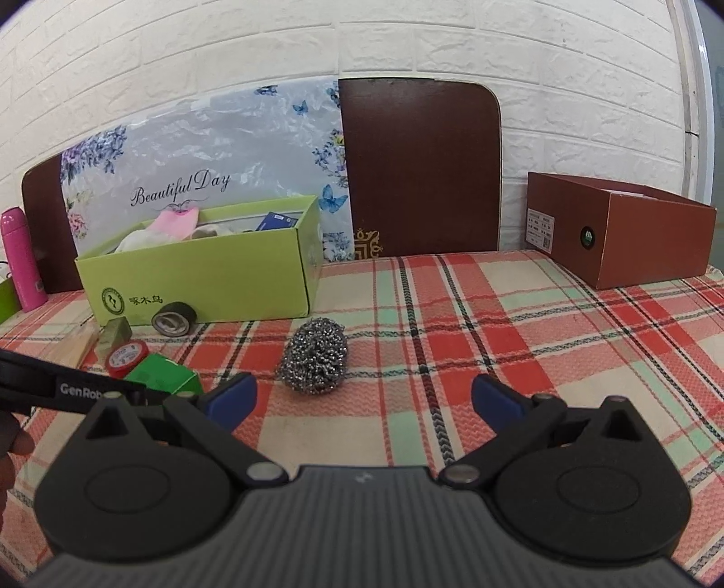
Distance of the spot at [322, 531] from the lens?
A: 4.2 centimeters
B: 7.1 centimeters
A
Using depth, how far is the steel wool scrubber @ [314, 359] from the brown cardboard box @ [634, 235]?
A: 36.3 centimeters
B: 55.2 centimeters
A
The floral bag @ [203, 149] and the spot at [269, 395]: which of them is farther from the lens?
A: the floral bag @ [203, 149]
B: the spot at [269, 395]
A
What distance separates the brown cardboard box @ [634, 235] from the camera?
A: 28.6 centimeters
B: 17.2 centimeters
A
Range to the brown board @ [423, 167]?
A: 20.8 centimeters
B: 41.7 centimeters
B
How much more distant from the viewpoint is the spot at [582, 194] than the steel wool scrubber @ [314, 359]?
A: 9.1 centimeters
B: 12.9 centimeters
A
How much is the distance from the floral bag @ [203, 149] to the brown board @ [423, 167]?
A: 29.8 centimeters
B: 66.8 centimeters
C: 44.6 centimeters
D: 19.9 centimeters
A
